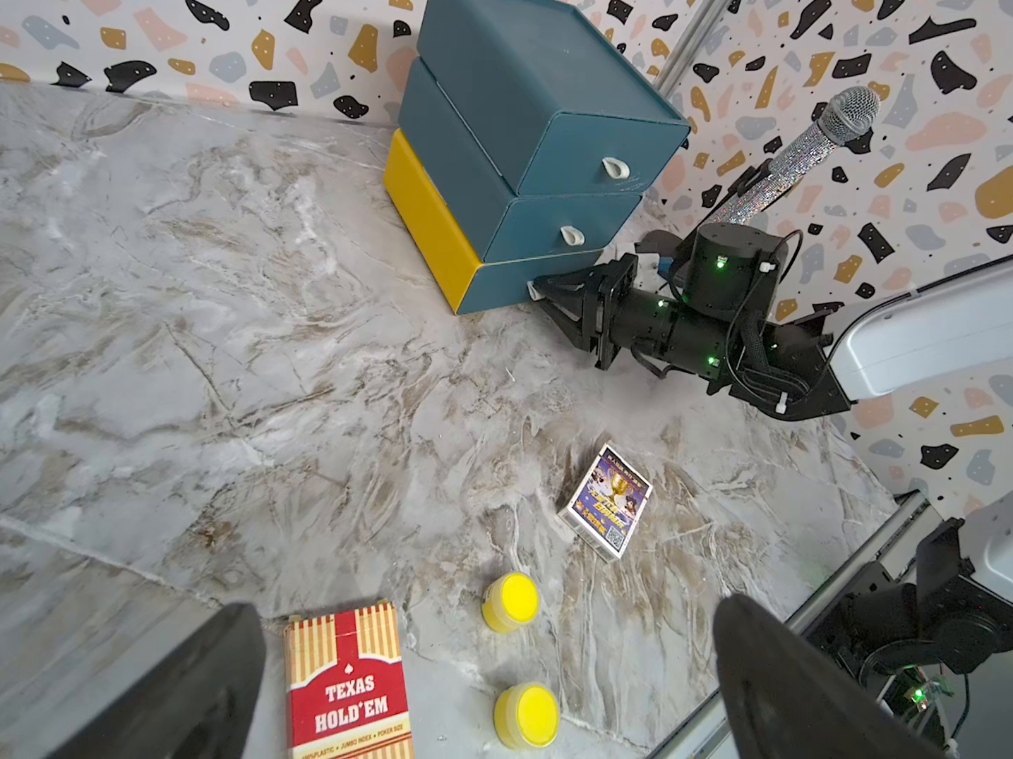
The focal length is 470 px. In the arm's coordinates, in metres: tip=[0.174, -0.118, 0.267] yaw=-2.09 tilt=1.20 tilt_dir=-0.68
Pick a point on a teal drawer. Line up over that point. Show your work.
Teal drawer: pixel (558, 108)
Going straight down, the gripper lands at: (321, 723)
Error right in the image ≈ 0.065 m
Error up in the image ≈ 0.320 m
Image right, in the arm's axes = (cos(yaw), sin(yaw)) = (cos(-2.09), sin(-2.09)) = (-0.496, -0.868)
Image up, in the arm's axes = (-sin(yaw), cos(yaw)) = (0.868, -0.496)
Move = error right × image right + error up × image up = 0.065 × (-0.496, -0.868) + 0.320 × (0.868, -0.496) = (0.246, -0.215) m
Target = tip + move = (0.174, -0.118) + (0.246, -0.215) = (0.420, -0.333) m
Length of the move = √(0.246² + (-0.215)²) = 0.327 m
Lined up before the move (within 0.02 m)? 0.327 ≥ 0.02, so no
